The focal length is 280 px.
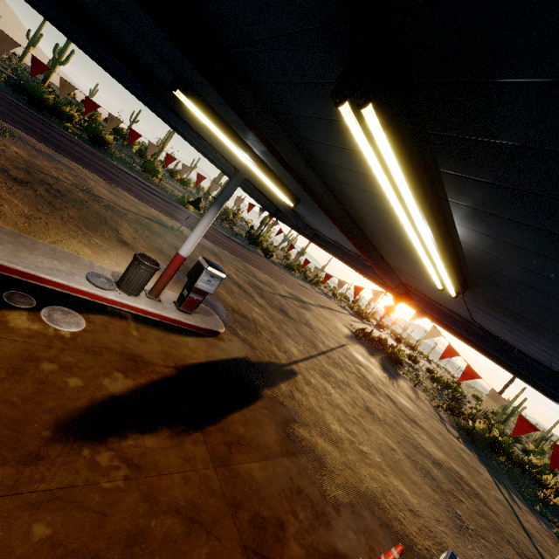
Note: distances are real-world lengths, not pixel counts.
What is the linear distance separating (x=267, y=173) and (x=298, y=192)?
0.68 meters

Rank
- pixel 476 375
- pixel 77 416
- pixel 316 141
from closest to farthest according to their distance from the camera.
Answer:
pixel 316 141 → pixel 77 416 → pixel 476 375

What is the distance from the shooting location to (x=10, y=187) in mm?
7512

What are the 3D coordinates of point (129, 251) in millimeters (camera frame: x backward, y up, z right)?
(-9234, 938, -4949)

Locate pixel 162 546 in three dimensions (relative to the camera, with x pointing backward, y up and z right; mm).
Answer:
(-2994, -2858, -1249)

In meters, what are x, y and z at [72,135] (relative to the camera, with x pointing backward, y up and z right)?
(-20.00, 10.28, -14.78)

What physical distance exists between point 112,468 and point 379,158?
14.1 ft

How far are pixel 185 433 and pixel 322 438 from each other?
14.0 feet

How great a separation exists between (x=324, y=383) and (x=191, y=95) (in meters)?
10.1

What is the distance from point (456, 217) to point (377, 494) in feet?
24.0

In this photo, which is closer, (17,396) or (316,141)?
(316,141)

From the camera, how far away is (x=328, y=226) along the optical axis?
6.40m

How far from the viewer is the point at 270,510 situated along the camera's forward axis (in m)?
4.29

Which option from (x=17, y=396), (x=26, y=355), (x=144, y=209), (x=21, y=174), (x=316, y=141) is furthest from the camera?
(x=144, y=209)

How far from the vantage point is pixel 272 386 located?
793 centimetres

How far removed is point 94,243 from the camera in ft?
26.6

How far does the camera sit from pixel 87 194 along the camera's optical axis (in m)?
10.9

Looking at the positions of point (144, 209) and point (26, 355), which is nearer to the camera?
point (26, 355)

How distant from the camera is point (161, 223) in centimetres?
1469

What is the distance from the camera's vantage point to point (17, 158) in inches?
367

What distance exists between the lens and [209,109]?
4207 millimetres

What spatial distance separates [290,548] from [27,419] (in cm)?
382

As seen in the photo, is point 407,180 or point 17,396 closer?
point 407,180
